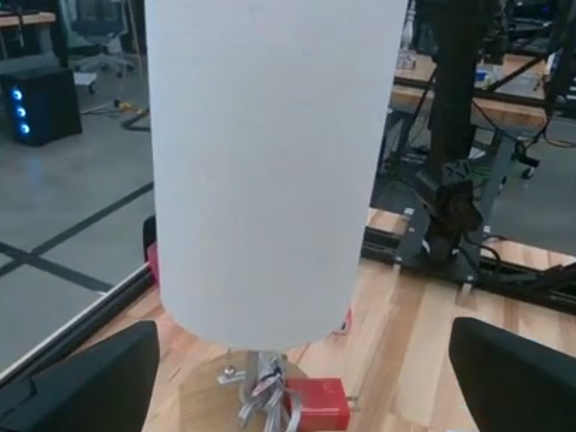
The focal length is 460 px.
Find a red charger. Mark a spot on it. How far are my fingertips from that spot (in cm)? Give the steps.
Where the fingertips would meet: at (311, 340), depth ≈ 11.0 cm
Red charger: at (324, 401), depth ≈ 43.4 cm
Forward = object depth − fingertip depth = 43.4 − 11.0 = 32.4 cm
Right of the fingertips ≈ 4.3 cm
Down from the fingertips ≈ 11.5 cm
Straight-line distance = √(forward² + right² + down²) = √(32.4² + 4.3² + 11.5²) = 34.6 cm
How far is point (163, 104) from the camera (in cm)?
27.8
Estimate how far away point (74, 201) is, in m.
2.82
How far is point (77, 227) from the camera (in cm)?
254.9
